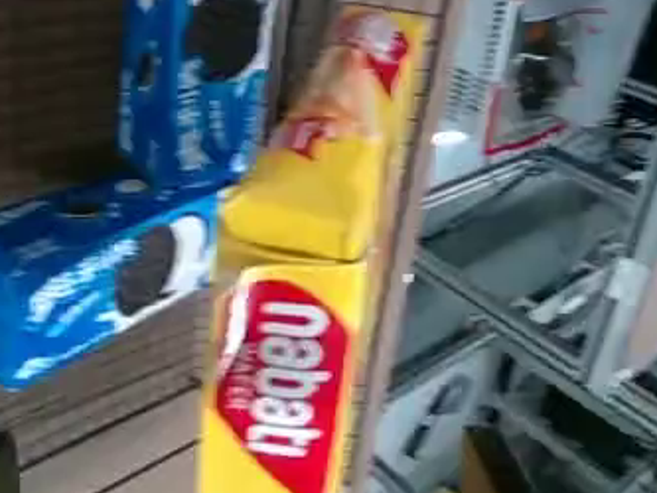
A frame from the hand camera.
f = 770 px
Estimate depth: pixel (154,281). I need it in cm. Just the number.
39.4
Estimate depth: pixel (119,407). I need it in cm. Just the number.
55.3
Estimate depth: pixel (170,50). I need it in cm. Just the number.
37.1
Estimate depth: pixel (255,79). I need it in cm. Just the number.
41.5
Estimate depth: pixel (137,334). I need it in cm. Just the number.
53.3
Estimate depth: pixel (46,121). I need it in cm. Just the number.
40.8
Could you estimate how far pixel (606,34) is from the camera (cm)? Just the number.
154.5
